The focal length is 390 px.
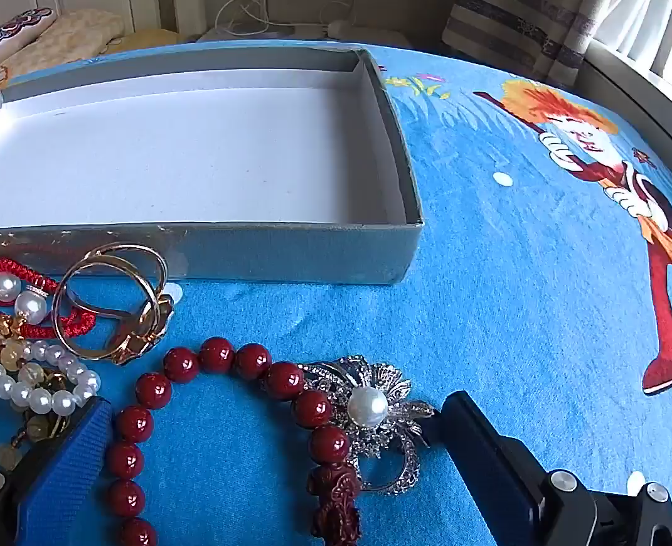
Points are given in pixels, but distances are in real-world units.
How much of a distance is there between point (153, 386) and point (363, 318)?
0.244 feet

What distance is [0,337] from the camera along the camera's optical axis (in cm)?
9.7

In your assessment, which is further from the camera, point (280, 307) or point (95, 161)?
point (95, 161)

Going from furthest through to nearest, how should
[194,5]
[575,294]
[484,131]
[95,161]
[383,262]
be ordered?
[194,5] → [484,131] → [95,161] → [575,294] → [383,262]

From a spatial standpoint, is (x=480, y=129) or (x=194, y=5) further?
(x=194, y=5)

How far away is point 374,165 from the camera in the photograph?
184mm

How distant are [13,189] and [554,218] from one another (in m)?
0.308

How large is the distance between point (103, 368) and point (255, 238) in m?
0.069

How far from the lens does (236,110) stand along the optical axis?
0.712 ft

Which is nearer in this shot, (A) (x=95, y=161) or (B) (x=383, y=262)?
(B) (x=383, y=262)

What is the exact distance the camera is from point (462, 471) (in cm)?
9.4

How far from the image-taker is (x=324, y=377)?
4.45 inches

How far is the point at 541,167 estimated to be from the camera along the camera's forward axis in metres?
0.223

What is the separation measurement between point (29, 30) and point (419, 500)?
1095 millimetres

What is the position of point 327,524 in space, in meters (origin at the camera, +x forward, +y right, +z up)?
(0.082, 0.000, -0.063)

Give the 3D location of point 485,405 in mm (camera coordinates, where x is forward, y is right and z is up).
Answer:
(120, 52, -44)

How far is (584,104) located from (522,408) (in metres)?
0.392

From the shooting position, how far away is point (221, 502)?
0.301 feet

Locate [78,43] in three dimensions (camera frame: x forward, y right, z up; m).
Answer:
(0.641, -0.576, 0.561)

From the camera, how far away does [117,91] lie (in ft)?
0.733

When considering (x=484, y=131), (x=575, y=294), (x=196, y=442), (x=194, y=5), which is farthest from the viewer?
(x=194, y=5)

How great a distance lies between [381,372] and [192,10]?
106.0cm

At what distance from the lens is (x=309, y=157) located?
190 mm
